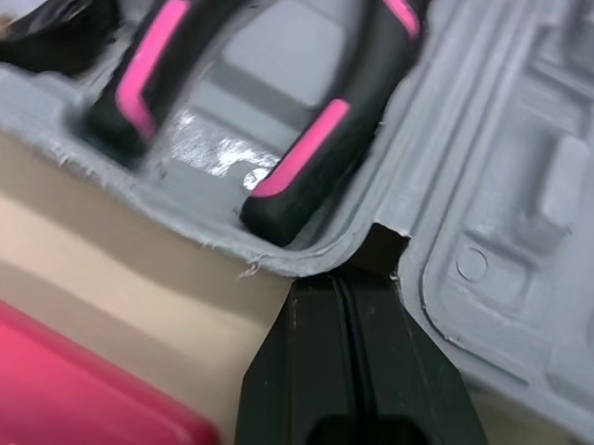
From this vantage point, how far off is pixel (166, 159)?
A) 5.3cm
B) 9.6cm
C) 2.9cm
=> B
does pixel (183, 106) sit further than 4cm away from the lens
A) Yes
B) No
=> A
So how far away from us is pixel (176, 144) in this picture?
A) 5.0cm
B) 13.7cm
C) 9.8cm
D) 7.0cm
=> C
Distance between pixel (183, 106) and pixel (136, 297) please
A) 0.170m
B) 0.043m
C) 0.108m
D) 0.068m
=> B
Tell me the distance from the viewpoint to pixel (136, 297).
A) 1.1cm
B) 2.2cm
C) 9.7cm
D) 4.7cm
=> C
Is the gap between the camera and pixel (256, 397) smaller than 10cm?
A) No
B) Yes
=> B
